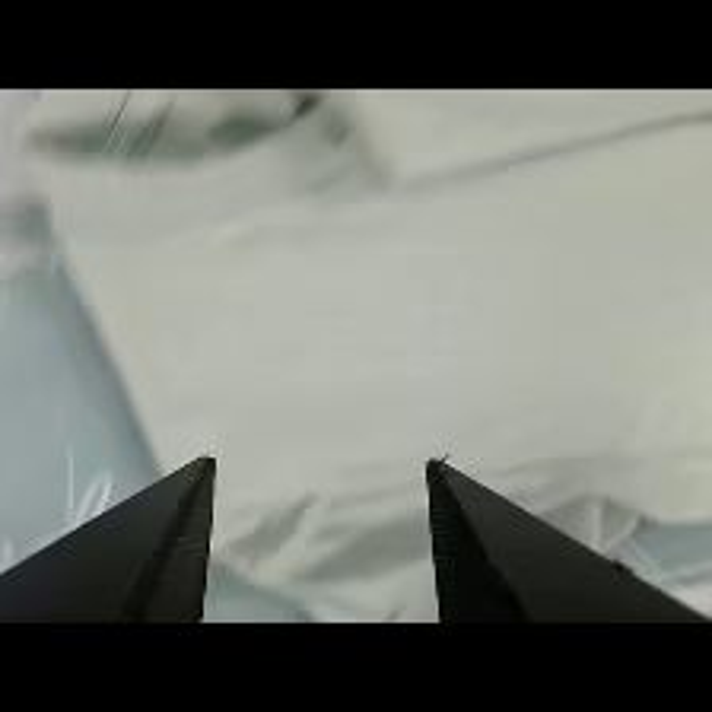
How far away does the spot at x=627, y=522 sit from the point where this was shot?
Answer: ~0.408 meters
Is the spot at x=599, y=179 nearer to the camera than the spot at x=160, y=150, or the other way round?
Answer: The spot at x=160, y=150
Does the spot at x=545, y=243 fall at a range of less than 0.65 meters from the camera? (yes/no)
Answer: Yes
